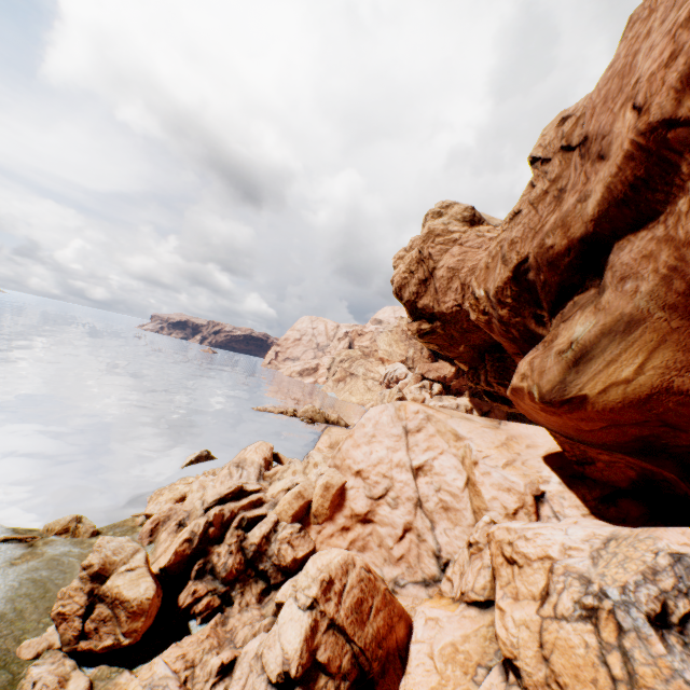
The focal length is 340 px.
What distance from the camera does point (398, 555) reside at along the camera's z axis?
14.3m

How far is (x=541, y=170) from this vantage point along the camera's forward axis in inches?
550

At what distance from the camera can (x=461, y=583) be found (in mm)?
11711

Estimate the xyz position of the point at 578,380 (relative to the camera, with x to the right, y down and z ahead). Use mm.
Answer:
(5978, 897, 8836)

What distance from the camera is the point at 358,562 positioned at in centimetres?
1086

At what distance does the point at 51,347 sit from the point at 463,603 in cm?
9272

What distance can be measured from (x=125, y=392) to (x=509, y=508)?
53.9m

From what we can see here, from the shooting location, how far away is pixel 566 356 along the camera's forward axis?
9109mm

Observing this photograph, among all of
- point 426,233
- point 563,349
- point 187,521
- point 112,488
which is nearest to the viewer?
point 563,349

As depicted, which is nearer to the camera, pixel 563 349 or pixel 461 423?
pixel 563 349

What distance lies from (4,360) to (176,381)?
24.9 meters

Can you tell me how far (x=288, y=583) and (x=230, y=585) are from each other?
3.97 m

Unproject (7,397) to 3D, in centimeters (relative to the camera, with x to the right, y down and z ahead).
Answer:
(-3646, 564, 3722)

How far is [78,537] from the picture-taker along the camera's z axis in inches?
708

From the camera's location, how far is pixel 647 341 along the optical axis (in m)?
7.45

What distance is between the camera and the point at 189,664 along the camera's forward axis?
1098 cm

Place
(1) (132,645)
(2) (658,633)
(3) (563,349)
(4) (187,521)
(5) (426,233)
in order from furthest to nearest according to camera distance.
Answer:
(5) (426,233) → (4) (187,521) → (1) (132,645) → (3) (563,349) → (2) (658,633)

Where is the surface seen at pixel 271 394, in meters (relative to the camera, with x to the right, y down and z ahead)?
(-17.10, 11.36, 79.88)

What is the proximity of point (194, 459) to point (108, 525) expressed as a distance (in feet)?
37.5

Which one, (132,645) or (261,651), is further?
(132,645)

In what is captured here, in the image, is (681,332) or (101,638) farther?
(101,638)

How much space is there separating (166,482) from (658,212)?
30.9m

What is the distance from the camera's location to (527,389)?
10367 mm
